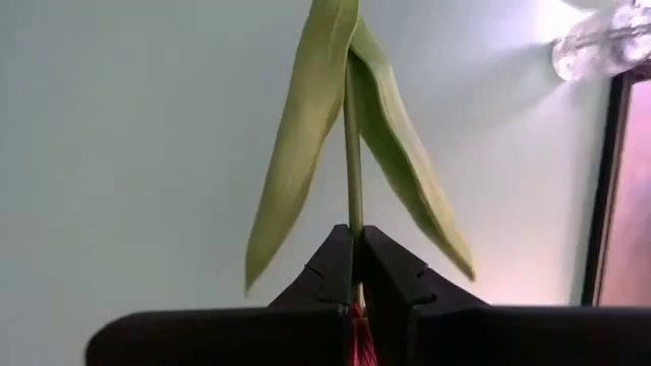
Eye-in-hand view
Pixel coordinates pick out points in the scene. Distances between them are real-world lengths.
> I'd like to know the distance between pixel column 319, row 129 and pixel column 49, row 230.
about 20 cm
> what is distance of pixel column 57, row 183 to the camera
about 20 cm
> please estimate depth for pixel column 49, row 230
about 20 cm
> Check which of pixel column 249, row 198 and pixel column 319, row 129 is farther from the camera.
pixel column 249, row 198
